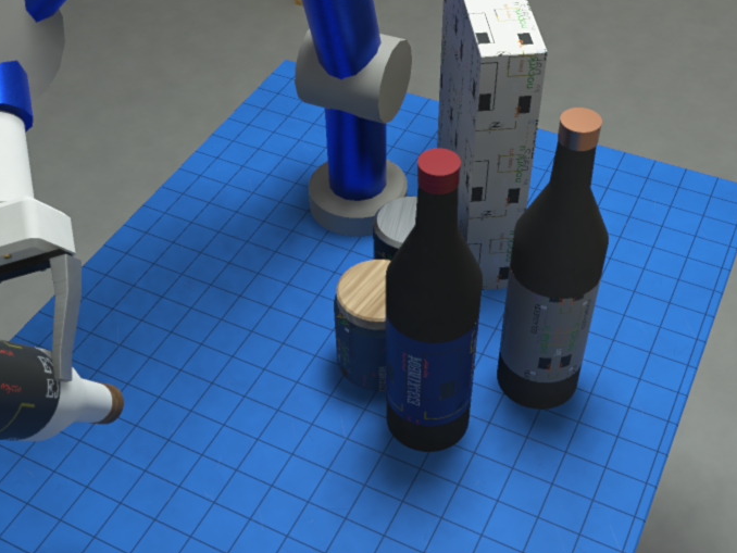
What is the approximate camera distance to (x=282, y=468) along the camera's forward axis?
0.860m

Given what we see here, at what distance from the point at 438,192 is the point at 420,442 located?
0.273 metres

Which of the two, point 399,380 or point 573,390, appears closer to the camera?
point 399,380

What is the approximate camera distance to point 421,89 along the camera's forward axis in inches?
106.15

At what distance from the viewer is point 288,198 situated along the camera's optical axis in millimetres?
1112

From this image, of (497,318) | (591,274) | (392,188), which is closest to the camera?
(591,274)

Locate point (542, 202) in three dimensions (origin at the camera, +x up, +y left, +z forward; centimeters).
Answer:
(5.8, -13.6, 76.1)

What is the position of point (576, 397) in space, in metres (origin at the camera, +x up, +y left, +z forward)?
(-0.112, -0.194, 0.910)

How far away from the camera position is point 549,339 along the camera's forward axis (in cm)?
82.9

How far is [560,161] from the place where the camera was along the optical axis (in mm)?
728

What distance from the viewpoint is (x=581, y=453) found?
866mm

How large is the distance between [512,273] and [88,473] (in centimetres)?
41.1

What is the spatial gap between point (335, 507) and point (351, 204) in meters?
0.351

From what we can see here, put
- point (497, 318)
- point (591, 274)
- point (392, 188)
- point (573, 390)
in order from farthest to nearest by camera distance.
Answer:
point (392, 188) → point (497, 318) → point (573, 390) → point (591, 274)

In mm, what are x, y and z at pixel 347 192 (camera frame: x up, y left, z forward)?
(90, 23, 1048)

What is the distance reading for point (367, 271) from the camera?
885mm

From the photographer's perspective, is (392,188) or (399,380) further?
(392,188)

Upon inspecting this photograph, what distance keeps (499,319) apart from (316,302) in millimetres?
186

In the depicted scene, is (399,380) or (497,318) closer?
(399,380)

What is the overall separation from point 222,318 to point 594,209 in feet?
1.332

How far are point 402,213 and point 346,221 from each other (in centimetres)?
13.2

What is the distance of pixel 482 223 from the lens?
3.077ft

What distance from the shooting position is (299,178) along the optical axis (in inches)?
44.72
